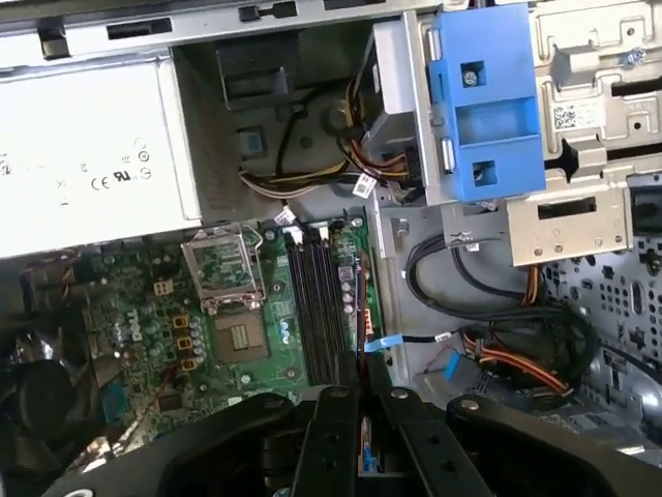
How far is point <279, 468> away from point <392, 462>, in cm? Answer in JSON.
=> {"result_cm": 2.9}
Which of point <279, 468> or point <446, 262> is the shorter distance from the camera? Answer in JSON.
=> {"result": "point <279, 468>"}
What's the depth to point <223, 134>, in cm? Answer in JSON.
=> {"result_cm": 27.9}
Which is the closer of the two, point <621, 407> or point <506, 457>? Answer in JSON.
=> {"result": "point <506, 457>"}
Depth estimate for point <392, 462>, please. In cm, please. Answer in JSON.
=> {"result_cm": 10.1}
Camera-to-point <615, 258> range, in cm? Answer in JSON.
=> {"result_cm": 26.7}
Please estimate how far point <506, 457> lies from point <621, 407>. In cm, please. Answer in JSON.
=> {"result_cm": 24.7}
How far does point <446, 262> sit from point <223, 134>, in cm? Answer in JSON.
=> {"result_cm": 21.2}
